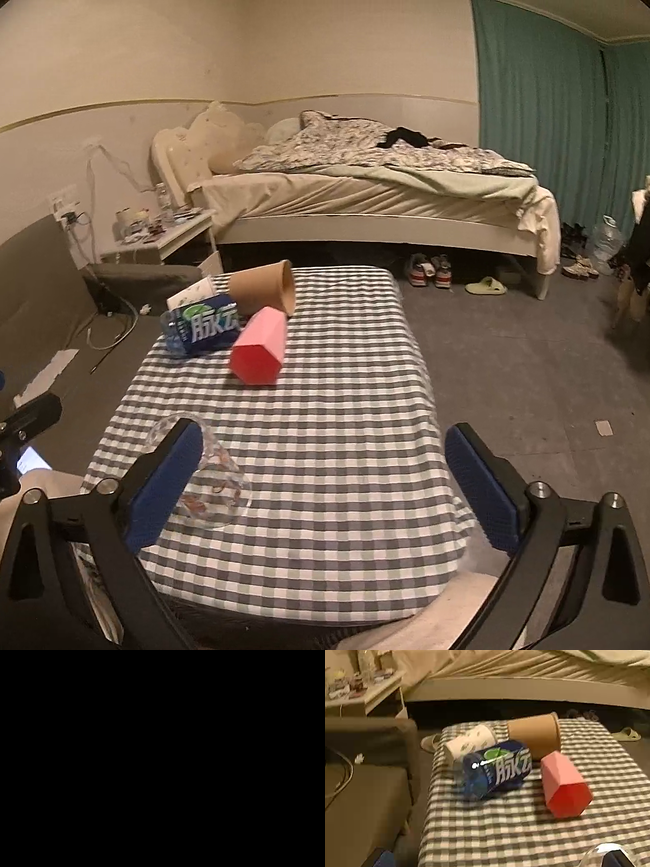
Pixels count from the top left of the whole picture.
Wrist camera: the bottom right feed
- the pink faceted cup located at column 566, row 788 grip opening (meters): 0.059
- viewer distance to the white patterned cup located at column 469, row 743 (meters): 0.418
